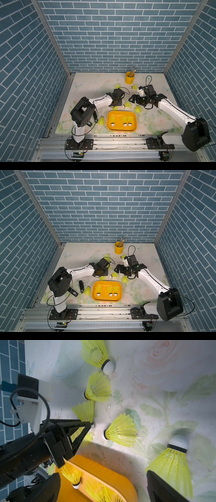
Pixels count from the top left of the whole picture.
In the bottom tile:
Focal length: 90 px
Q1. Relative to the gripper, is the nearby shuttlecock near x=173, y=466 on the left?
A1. No.

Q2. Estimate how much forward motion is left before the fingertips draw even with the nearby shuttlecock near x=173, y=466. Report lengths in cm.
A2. 3.5 centimetres.

